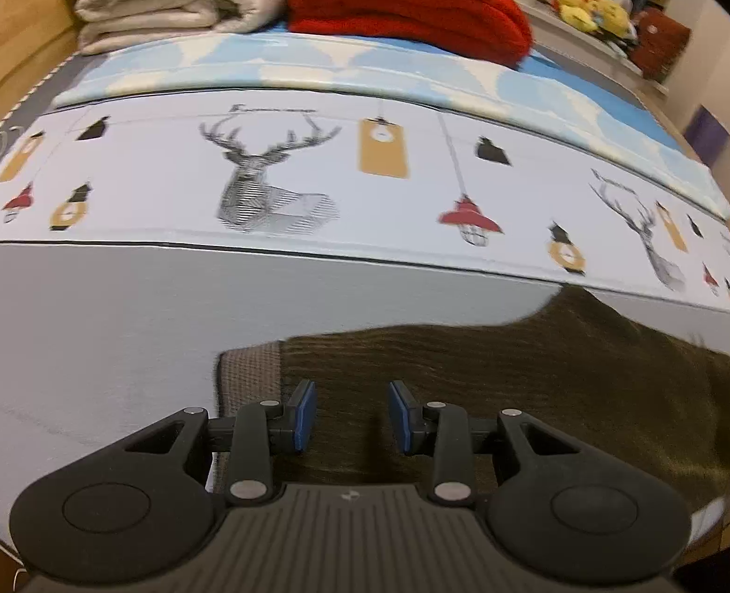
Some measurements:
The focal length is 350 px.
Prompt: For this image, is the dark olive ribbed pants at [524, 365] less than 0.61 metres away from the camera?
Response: yes

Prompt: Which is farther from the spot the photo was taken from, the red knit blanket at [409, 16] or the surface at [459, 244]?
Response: red knit blanket at [409, 16]

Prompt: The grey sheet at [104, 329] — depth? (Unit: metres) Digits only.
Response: 0.247

